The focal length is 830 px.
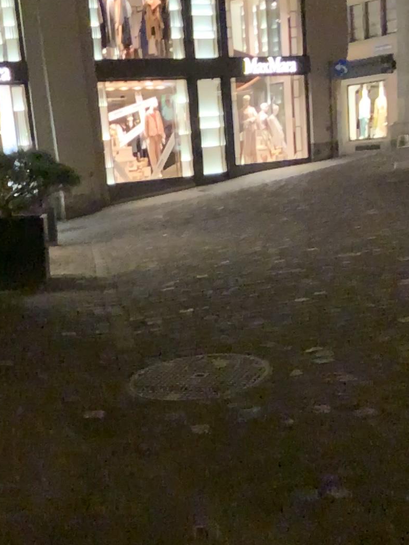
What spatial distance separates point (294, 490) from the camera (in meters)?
2.64

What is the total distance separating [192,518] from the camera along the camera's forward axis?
2.54 m

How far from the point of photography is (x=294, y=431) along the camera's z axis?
3.12m

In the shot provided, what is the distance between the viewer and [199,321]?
487 centimetres

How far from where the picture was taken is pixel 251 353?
416cm

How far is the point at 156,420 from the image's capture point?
339 cm

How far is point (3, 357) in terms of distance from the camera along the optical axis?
4.35 metres
